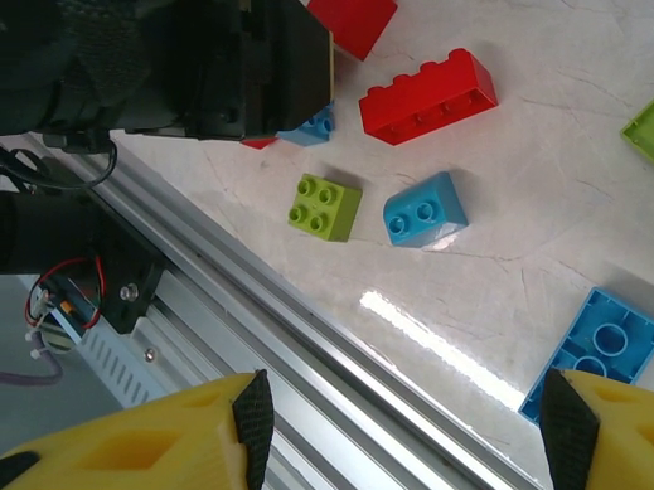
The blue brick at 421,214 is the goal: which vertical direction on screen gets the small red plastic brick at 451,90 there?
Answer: down
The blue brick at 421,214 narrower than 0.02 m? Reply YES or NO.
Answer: NO.
